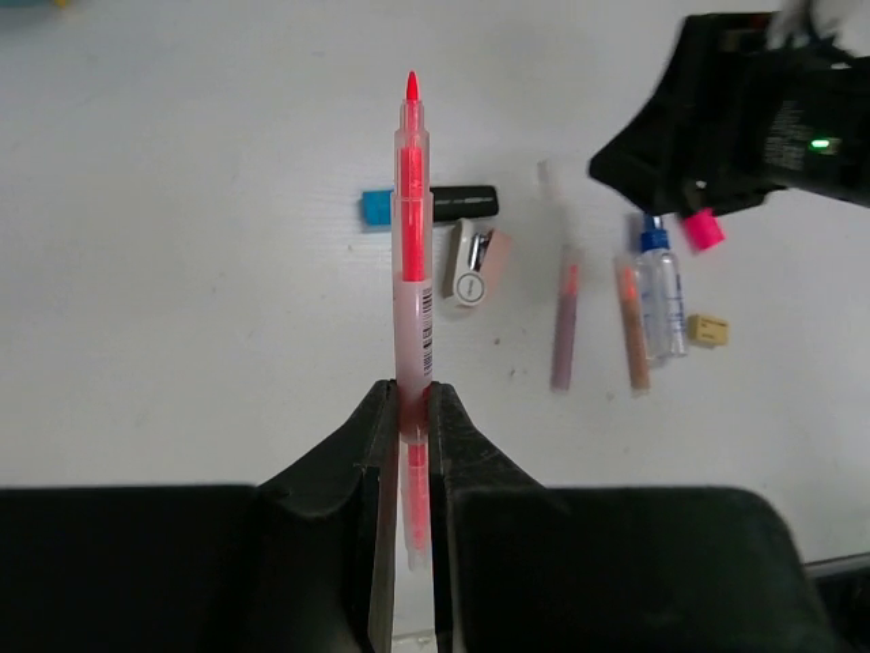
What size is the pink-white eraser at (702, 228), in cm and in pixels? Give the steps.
Physical size ~ 3.1 cm
Opposite edges: (695, 215), (711, 246)
Size in the image = sqrt((711 - 695)**2 + (246 - 215)**2) = 35 px
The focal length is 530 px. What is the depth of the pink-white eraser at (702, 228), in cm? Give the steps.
Distance from the camera = focal length * physical size / size in the image = 530 * 3.1 / 35 = 46.9 cm
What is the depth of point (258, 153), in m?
0.37
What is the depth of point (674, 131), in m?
0.28
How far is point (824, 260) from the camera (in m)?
0.52
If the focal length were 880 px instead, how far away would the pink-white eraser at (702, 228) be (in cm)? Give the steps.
Distance from the camera = focal length * physical size / size in the image = 880 * 3.1 / 35 = 77.9 cm
